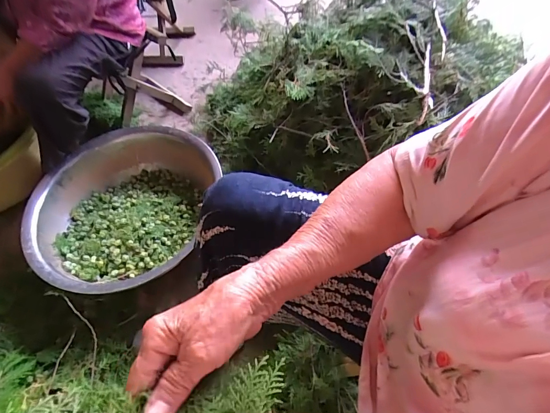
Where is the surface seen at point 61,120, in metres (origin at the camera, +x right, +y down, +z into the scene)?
(-0.461, -0.186, 0.728)

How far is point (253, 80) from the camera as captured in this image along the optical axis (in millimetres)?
1000

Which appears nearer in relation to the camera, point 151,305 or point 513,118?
point 513,118

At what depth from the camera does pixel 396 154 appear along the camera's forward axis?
309 millimetres

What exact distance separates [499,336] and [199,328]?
19.4cm

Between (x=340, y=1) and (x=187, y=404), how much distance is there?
3.204 ft

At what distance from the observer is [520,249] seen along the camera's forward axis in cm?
21.5

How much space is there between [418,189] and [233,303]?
0.602 ft

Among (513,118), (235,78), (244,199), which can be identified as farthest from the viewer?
(235,78)

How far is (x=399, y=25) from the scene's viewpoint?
2.160ft

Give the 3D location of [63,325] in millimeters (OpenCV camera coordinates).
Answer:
(-458, 256, 727)

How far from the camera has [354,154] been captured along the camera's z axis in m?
0.658

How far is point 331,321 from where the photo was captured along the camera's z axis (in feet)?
1.425

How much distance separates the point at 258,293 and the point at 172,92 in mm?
1041

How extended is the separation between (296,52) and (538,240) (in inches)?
27.37

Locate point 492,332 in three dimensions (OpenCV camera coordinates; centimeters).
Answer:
(13.7, 7.9, 21.2)

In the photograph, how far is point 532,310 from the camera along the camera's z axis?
197 mm

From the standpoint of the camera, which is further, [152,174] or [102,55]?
[152,174]

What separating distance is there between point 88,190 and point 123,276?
0.294m

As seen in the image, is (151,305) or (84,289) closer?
(84,289)

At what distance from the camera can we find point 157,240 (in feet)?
2.609

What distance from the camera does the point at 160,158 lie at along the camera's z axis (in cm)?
92.3

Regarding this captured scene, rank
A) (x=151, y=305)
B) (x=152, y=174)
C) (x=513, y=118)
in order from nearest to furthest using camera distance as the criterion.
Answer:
(x=513, y=118) < (x=151, y=305) < (x=152, y=174)
